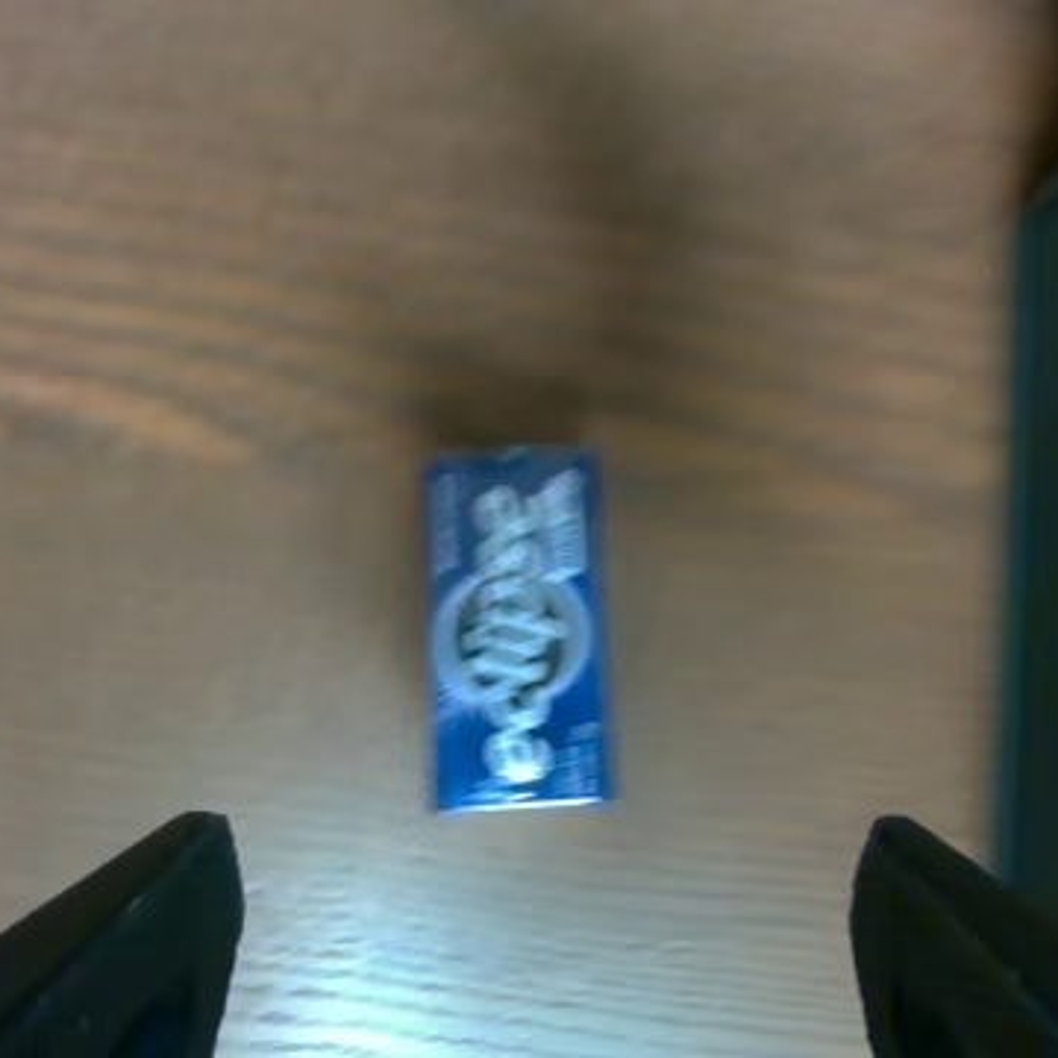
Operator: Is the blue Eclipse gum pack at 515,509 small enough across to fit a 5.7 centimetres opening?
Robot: yes
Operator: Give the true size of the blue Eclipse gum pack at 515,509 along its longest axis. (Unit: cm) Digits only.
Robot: 7.6
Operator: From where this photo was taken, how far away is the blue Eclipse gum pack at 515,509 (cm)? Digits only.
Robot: 20.8
